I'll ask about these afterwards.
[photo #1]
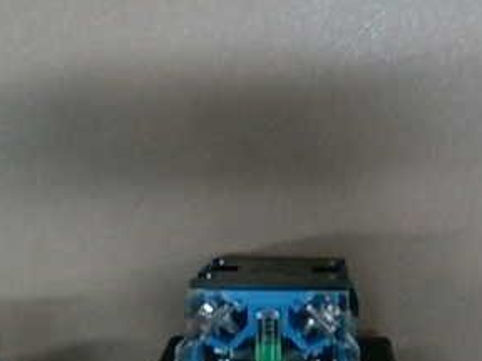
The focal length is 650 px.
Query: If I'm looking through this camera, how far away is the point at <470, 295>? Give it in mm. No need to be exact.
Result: Approx. 158 mm
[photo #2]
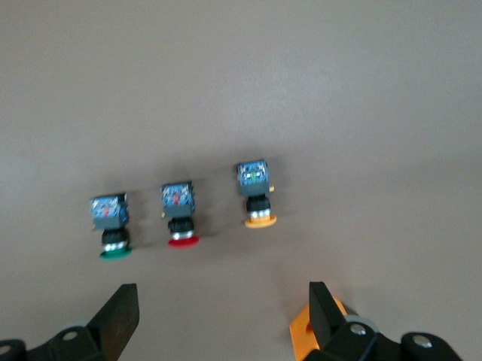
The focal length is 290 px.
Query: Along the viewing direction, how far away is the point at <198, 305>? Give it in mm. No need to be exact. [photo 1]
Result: Approx. 139 mm
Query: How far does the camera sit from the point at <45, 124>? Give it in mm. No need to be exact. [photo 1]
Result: Approx. 163 mm
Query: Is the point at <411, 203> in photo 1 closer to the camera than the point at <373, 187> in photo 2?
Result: Yep
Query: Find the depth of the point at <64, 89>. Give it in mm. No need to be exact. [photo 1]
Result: Approx. 161 mm
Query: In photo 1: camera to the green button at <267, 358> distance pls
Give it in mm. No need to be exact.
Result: Approx. 134 mm
